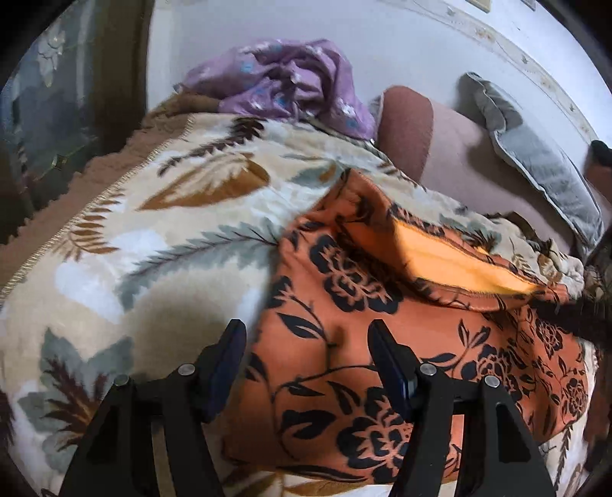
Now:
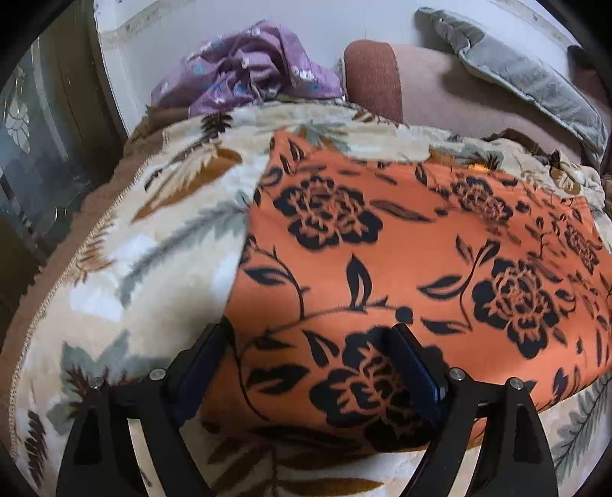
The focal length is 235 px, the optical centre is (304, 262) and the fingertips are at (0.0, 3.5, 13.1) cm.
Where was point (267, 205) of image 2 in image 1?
[303, 251]
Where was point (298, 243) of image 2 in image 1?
[329, 299]
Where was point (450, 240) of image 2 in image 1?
[455, 322]
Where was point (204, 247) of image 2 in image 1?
[225, 271]
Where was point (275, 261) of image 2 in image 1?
[309, 313]
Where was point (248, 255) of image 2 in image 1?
[283, 300]
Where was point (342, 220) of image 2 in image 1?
[370, 285]
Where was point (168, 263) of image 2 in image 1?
[182, 276]
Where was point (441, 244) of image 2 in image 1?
[447, 325]
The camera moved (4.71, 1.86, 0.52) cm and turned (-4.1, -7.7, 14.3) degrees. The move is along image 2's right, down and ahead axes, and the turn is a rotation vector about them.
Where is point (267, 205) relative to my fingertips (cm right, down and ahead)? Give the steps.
Same point in image 1: (303, 251)
Lens distortion: small
Corrected for the turn = (303, 251) rotated by (4.1, 7.7, -14.3) degrees = (330, 231)
Shift in x = 330 - 267 = 63 px
Pixels from centre = 330 - 304 = 26 px
Depth = (focal length * move right - pixels from centre * move ahead) / shift = (235 * 4.71 - 26 * 0.52) / 63 = (1106.85 - 13.52) / 63 = 1093.33 / 63 = 17.4 cm
Right of the camera ~ -2.9 cm
Down from the camera ~ -4.4 cm
Offset = (right, down, depth) - fingertips = (-2.9, -4.4, 17.4) - (0.0, 3.5, 13.1) = (-2.9, -7.9, 4.3) cm
Is that point where the fingertips would close? no
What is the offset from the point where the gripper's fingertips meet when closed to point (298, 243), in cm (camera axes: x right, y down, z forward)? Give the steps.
Same point in image 1: (329, 299)
Lens distortion: small
Corrected for the turn = (329, 299) rotated by (4.1, 7.7, -14.3) degrees = (367, 271)
Shift in x = 367 - 298 = 69 px
Pixels from centre = 367 - 304 = 63 px
Depth = (focal length * move right - pixels from centre * move ahead) / shift = (235 * 4.71 - 63 * 0.52) / 69 = (1106.85 - 32.76) / 69 = 1074.09 / 69 = 15.6 cm
Right of the camera = (x - centre x) * depth / focal length = (298 - 304) * 15.6 / 235 = -0.4 cm
Down from the camera = (y - centre y) * depth / focal length = (243 - 262) * 15.6 / 235 = -1.3 cm
Offset = (right, down, depth) - fingertips = (-0.4, -1.3, 15.6) - (0.0, 3.5, 13.1) = (-0.4, -4.8, 2.5) cm
Is that point where the fingertips would close? no
